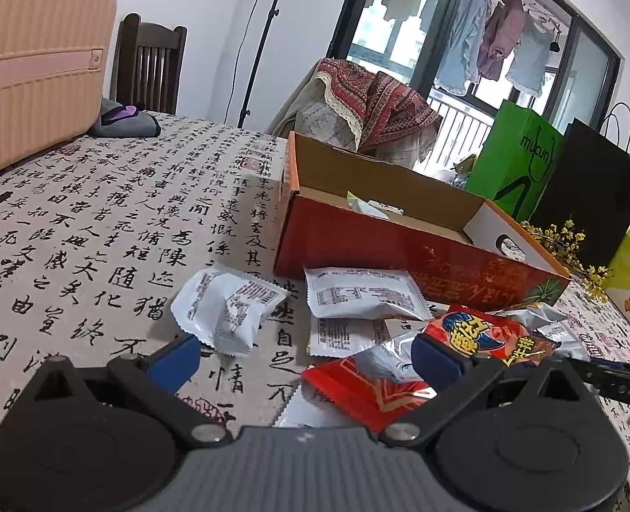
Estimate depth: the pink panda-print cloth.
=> I don't see a pink panda-print cloth.
Depth check: is point column 456, row 323 in front of point column 313, row 189 from the camera's point of view?
=> yes
Give the pixel coordinates of a colourful bag.
=> column 483, row 332
Can you tell how far the dark chair is from the camera?
=> The range from the camera to the dark chair is 76.9 cm.
Can you see whether point column 139, row 120 or point column 388, row 400 is farther from the camera?
=> Between point column 139, row 120 and point column 388, row 400, the object deeper in the scene is point column 139, row 120.
